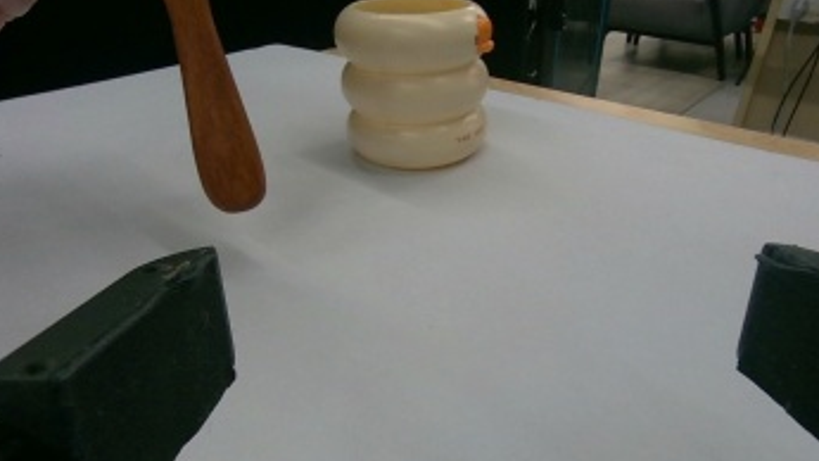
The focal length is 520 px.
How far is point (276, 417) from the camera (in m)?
0.19
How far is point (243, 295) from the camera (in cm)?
25.0
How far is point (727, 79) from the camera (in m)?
2.98
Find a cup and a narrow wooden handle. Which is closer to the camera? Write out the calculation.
Cup: at (411, 39), depth ≈ 30.8 cm
Narrow wooden handle: at (226, 153), depth ≈ 23.7 cm
Compare the depths: 23.7 < 30.8
Closer to the camera: narrow wooden handle
